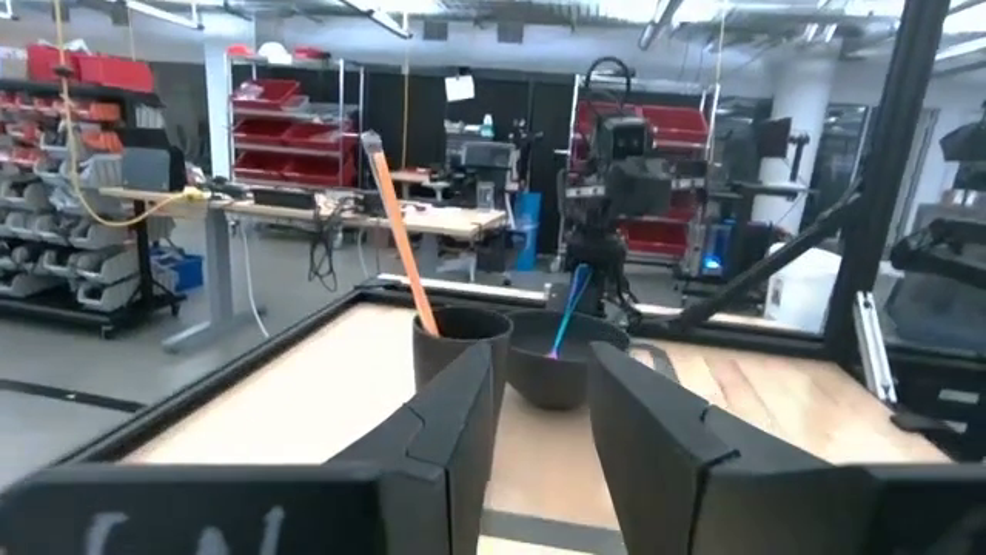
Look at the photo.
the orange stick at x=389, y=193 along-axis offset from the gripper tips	20.4 centimeters
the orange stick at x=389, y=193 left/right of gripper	left
